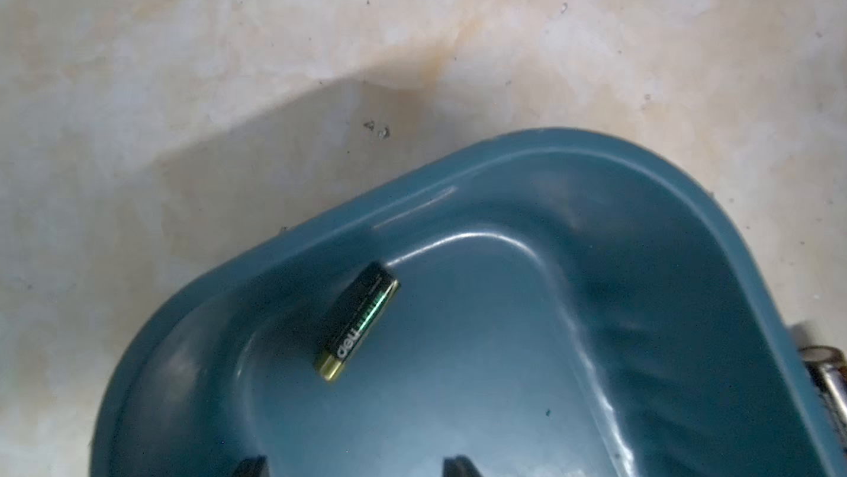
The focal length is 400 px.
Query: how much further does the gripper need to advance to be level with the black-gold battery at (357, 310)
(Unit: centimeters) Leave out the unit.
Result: 6.0
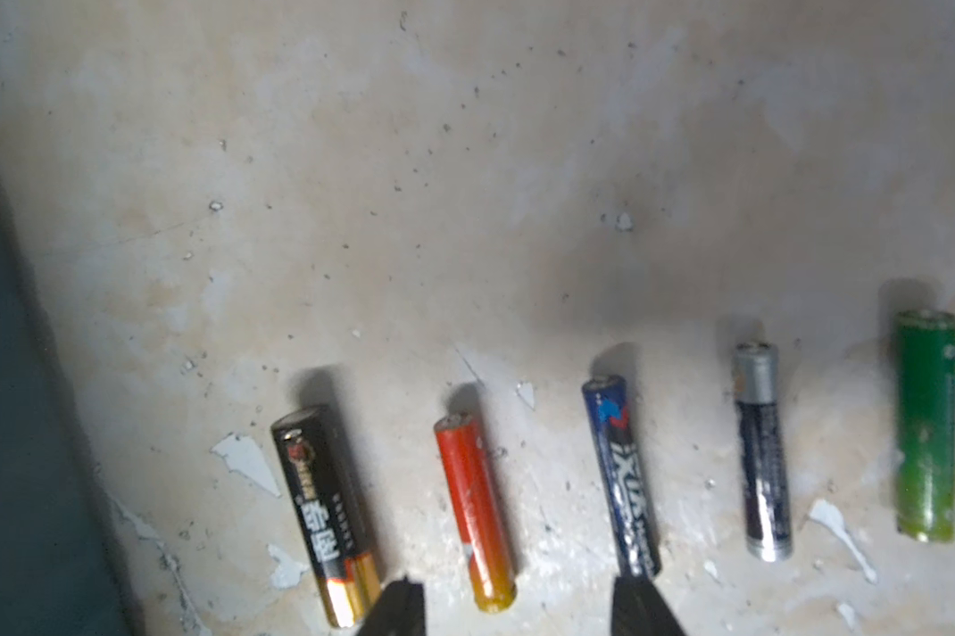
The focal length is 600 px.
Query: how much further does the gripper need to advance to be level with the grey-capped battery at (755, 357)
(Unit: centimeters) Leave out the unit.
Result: 4.1
